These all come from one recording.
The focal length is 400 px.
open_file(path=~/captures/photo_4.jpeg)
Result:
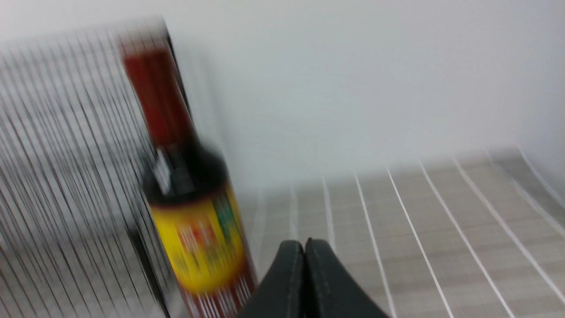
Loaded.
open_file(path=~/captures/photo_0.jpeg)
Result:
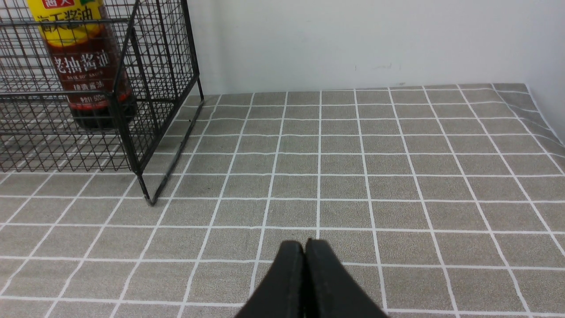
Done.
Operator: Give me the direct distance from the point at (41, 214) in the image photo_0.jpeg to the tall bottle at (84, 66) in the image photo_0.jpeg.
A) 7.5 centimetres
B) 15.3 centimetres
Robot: B
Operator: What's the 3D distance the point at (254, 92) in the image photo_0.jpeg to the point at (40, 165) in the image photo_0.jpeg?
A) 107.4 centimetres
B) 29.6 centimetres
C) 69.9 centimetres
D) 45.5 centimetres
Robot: B
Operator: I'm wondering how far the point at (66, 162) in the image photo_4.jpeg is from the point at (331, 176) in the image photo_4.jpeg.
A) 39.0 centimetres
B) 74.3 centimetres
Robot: A
